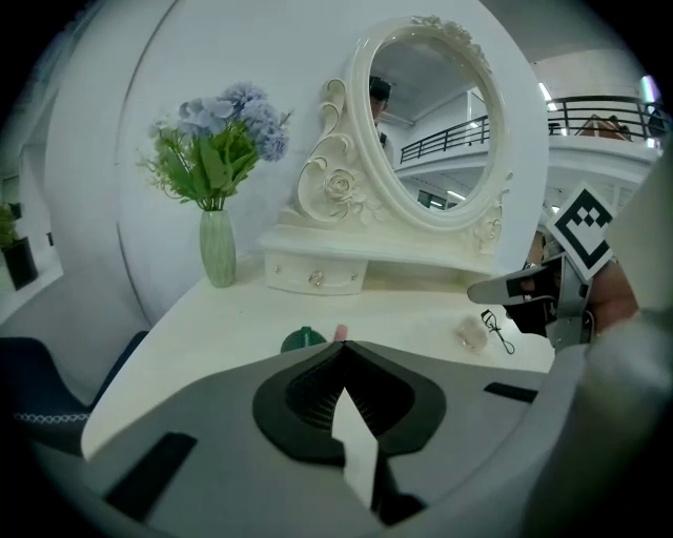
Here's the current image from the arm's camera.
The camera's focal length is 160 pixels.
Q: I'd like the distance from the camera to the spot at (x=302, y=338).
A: 6.5 inches
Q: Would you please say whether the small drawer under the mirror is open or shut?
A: The small drawer is shut.
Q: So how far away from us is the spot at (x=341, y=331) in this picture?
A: 7.9 inches
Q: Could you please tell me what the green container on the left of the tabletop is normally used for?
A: Holding flowers
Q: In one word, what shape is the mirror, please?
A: Oval
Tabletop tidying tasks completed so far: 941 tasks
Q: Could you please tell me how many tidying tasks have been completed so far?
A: 941 tasks
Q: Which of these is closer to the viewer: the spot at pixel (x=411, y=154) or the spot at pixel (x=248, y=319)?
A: the spot at pixel (x=248, y=319)
